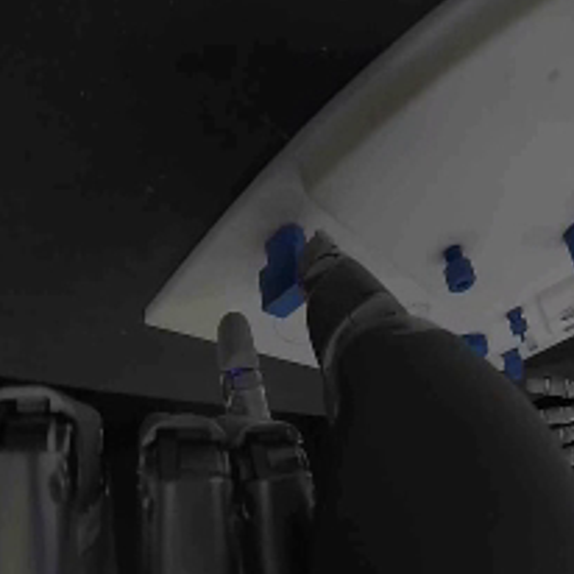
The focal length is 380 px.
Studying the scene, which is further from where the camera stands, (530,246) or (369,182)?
(530,246)

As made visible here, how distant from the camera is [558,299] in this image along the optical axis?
0.24 meters

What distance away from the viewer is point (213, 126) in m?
0.12

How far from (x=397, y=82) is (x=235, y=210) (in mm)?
72

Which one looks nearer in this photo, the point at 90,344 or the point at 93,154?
the point at 93,154

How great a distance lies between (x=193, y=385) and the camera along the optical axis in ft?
0.93

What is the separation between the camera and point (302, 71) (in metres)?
0.11

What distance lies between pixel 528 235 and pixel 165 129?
0.527 feet

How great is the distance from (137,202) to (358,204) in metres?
0.08

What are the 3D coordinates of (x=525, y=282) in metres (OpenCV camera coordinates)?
(0.139, -0.007, 0.193)

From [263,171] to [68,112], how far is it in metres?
0.07

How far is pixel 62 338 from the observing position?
0.20 meters

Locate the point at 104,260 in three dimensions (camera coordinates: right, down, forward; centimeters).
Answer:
(-8.3, -1.2, 16.2)

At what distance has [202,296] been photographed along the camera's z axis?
187 millimetres

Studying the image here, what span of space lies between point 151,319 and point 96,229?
5.8 centimetres

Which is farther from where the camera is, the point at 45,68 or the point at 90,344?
the point at 90,344

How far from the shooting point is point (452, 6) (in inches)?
3.70

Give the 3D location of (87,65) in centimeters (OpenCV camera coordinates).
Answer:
(-5.9, -5.4, 9.9)

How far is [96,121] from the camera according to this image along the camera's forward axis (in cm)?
11.3

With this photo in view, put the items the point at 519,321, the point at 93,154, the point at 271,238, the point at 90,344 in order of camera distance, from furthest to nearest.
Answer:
the point at 519,321, the point at 90,344, the point at 271,238, the point at 93,154

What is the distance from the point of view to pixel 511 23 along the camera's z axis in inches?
3.27

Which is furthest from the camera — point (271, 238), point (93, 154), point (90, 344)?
point (90, 344)
